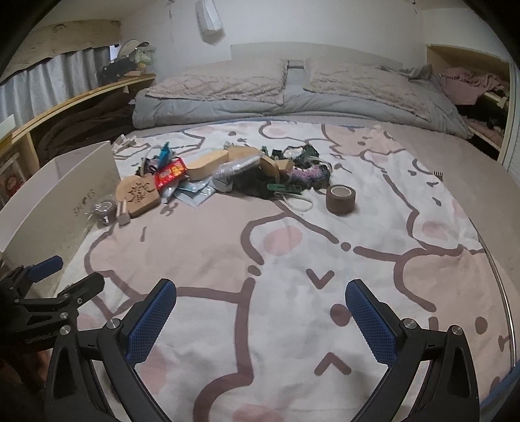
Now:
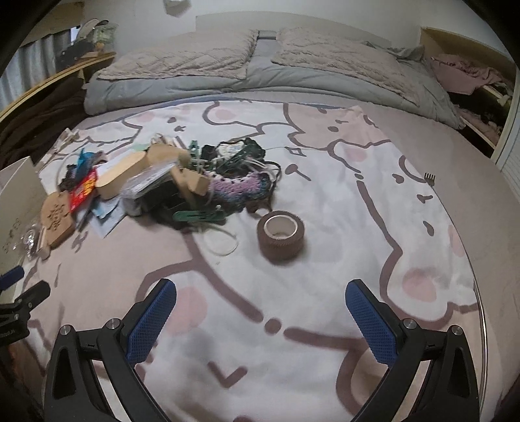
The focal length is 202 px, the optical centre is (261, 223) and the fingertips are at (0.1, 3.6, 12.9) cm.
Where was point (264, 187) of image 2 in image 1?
[324, 174]
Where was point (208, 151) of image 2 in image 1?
[277, 153]
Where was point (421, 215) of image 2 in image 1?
[430, 194]
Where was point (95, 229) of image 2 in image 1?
[185, 201]
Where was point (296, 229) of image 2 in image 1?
[350, 193]
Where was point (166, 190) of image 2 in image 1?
[256, 172]
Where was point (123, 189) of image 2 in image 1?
[216, 171]
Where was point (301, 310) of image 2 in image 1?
[361, 237]
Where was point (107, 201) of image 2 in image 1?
[196, 181]
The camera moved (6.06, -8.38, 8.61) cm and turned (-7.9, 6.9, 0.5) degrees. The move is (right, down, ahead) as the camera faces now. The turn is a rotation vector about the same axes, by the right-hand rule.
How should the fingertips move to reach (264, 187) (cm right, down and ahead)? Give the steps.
In image 1: (324, 174)
Lens distortion: too large to triangulate
Depth ≈ 21.7 cm
Right of the camera = (x − centre x) × depth ÷ focal length = (264 − 261) × 21.7 ÷ 202 = 0.3 cm
Down from the camera = (y − centre y) × depth ÷ focal length = (187 − 223) × 21.7 ÷ 202 = -3.9 cm
From the fingertips = (right, down, depth) − fingertips = (0.3, -3.9, 21.7) − (0.1, 3.6, 12.9) = (0.2, -7.5, 8.8) cm
Is that point where the fingertips would close? no
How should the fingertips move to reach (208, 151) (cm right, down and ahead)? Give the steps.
In image 1: (277, 153)
Lens distortion: too large to triangulate
Depth ≈ 25.9 cm
Right of the camera ≈ -7.3 cm
Down from the camera ≈ -10.1 cm
From the fingertips = (right, down, depth) − fingertips = (-7.3, -10.1, 25.9) − (0.1, 3.6, 12.9) = (-7.4, -13.7, 13.0) cm
Is that point where the fingertips would close? no
